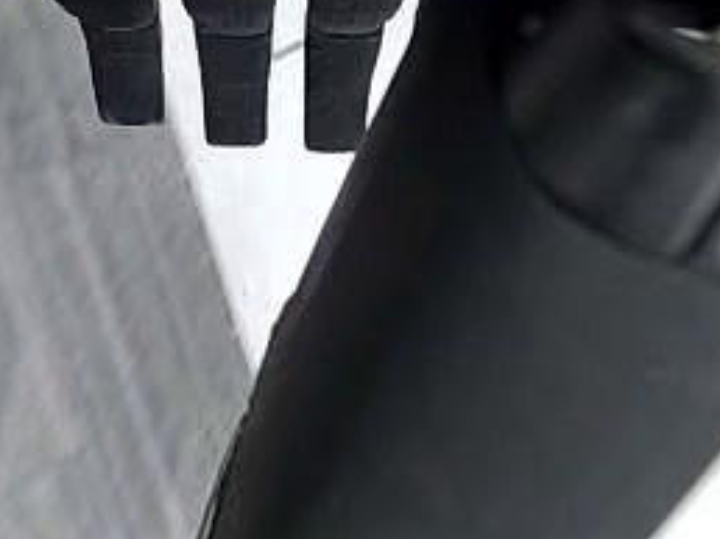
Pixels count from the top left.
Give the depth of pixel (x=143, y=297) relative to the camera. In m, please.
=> 0.647
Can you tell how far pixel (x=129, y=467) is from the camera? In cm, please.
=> 63.5
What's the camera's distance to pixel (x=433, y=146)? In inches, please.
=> 1.7
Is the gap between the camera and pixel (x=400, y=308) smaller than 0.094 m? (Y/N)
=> Y
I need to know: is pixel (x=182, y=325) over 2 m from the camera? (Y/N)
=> N
